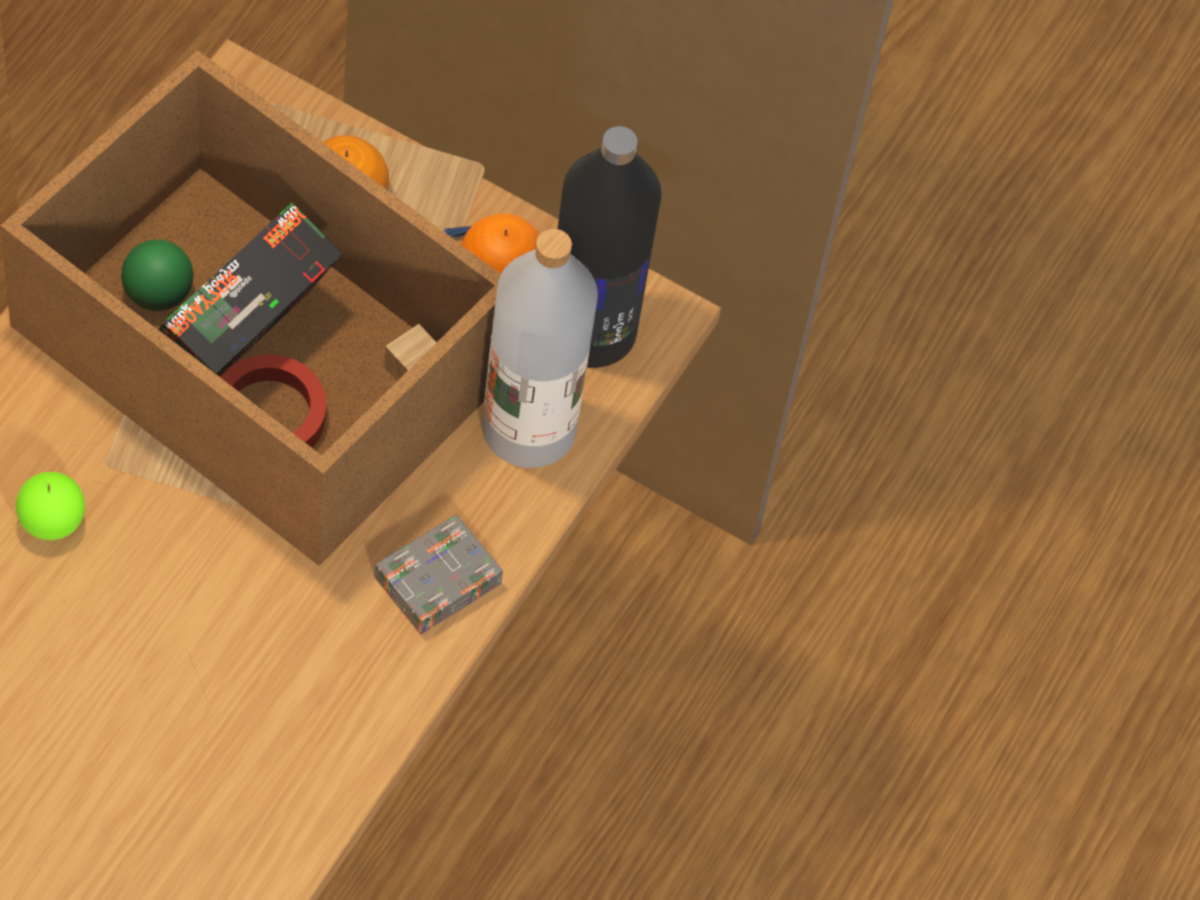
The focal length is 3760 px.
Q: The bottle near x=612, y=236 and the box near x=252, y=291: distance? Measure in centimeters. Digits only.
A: 34
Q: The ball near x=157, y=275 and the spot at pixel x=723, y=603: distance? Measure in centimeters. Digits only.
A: 112
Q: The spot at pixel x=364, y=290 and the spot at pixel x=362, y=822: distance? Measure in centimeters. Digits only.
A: 54
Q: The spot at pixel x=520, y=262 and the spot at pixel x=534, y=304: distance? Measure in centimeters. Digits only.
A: 4
